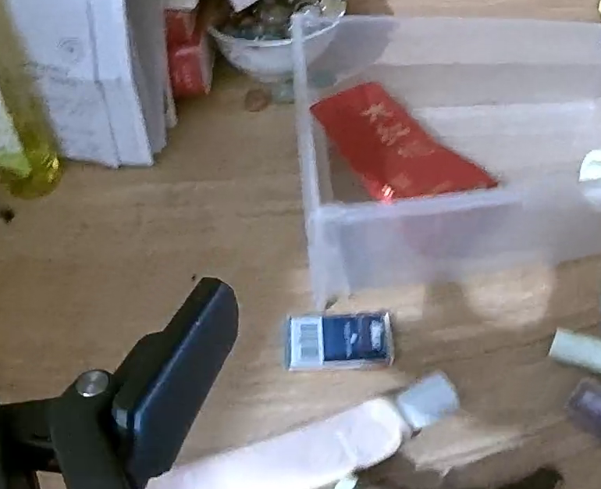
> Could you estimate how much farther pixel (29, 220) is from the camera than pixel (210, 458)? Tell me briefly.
Something like 3.6 in.
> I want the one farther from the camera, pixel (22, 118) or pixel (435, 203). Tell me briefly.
pixel (22, 118)
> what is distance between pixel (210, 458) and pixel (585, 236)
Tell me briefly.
Straight line: 8.7 in.
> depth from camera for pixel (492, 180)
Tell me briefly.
About 9.9 in from the camera.
